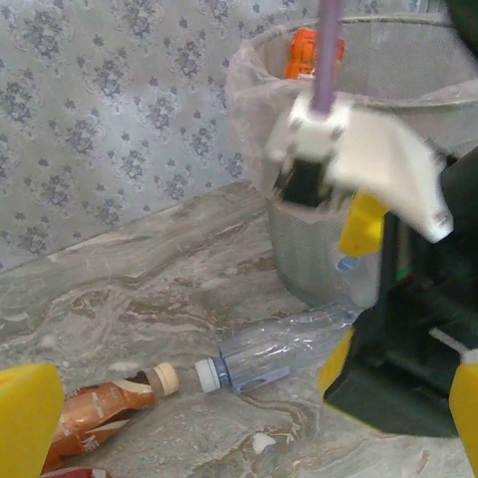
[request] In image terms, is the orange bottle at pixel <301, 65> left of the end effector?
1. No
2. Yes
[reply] 1. No
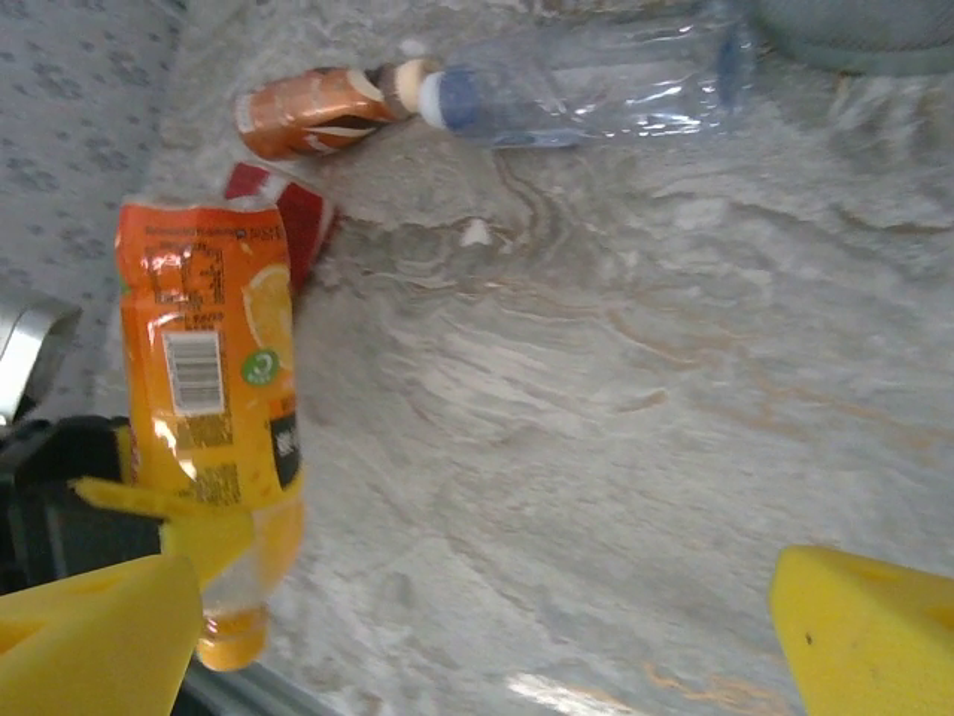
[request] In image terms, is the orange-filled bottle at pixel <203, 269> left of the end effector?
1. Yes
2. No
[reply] 1. Yes
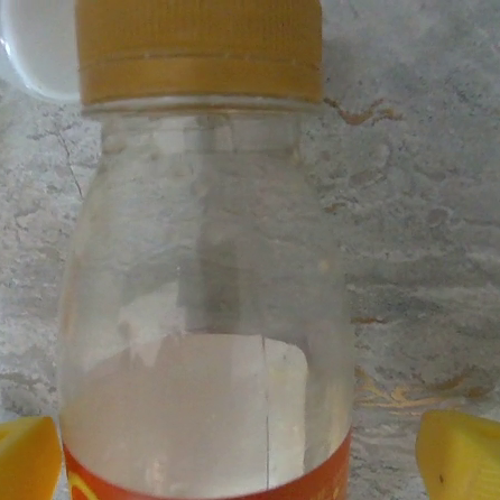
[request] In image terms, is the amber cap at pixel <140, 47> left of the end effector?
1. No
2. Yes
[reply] 2. Yes
